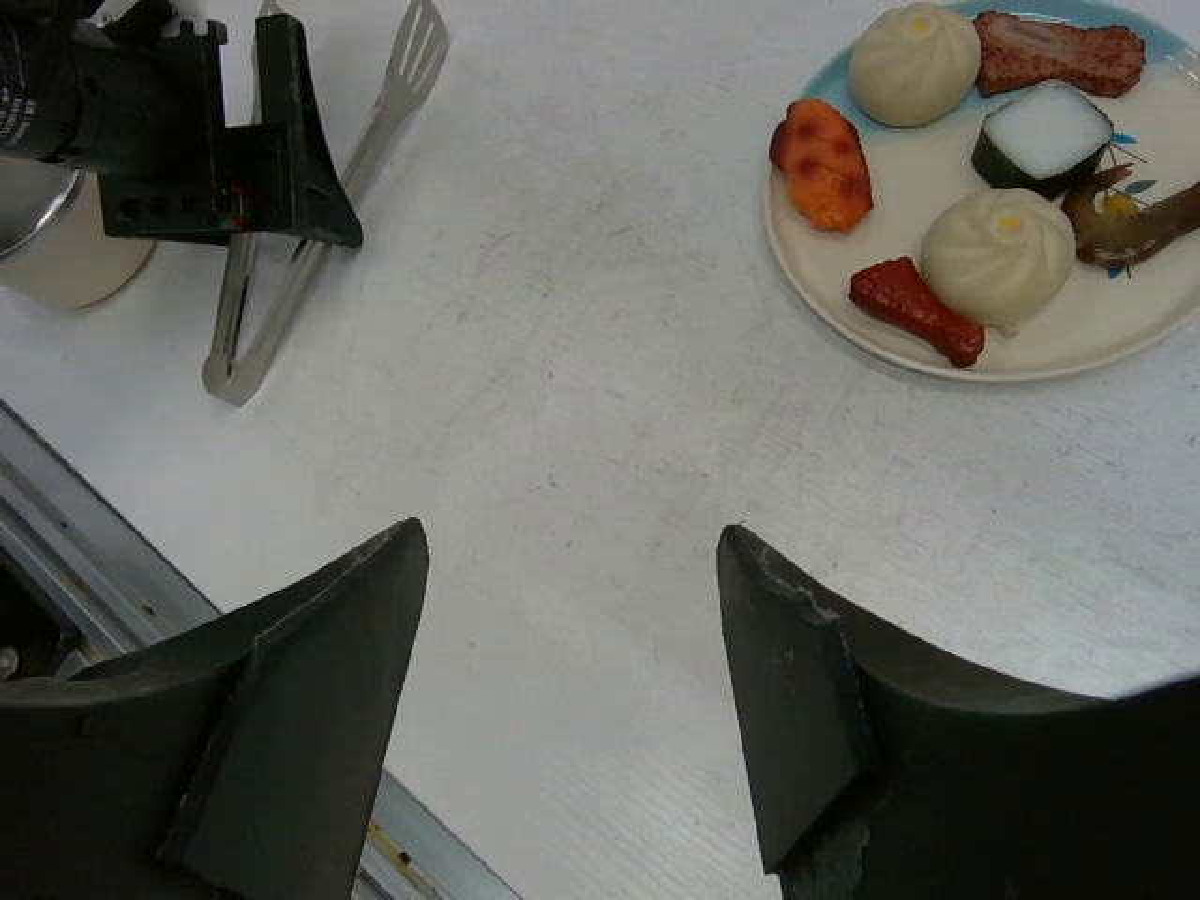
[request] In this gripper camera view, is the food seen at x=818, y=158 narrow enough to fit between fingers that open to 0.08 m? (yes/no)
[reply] Yes.
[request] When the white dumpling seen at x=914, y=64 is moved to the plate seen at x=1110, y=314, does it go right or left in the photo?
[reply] right
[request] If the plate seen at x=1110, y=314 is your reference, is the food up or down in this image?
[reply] up
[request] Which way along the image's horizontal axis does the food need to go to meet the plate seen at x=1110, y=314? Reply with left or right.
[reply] right
